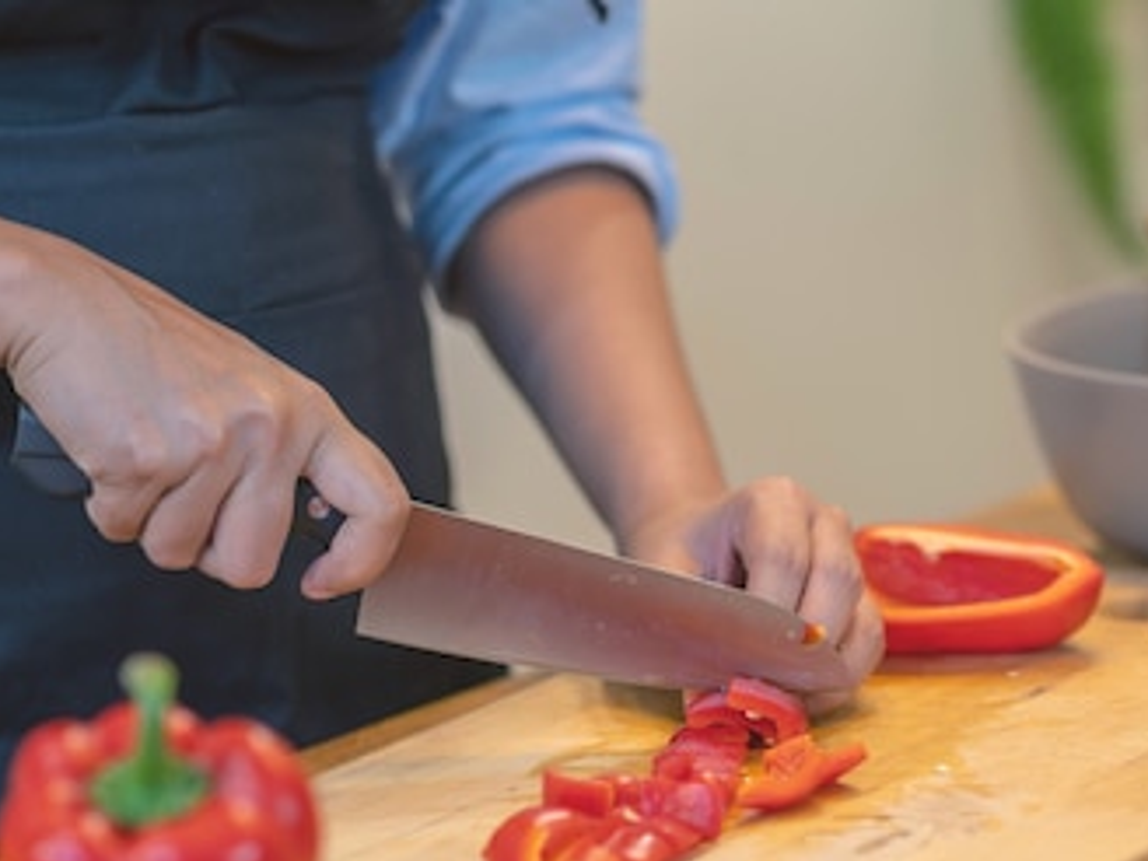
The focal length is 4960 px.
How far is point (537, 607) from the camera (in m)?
1.743
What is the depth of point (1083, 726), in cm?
175.6
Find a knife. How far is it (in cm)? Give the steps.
Position in the image: (544, 596)
Opposite edges: (12, 456), (852, 680)
Size in the image = √((852 - 12)² + (680 - 456)²) = 869 px
Actual size ≈ 30.6 cm
Distance = focal length × actual size / size in the image = 4960 × 30.6 / 869 = 174.7 cm
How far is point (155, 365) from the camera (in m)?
1.691
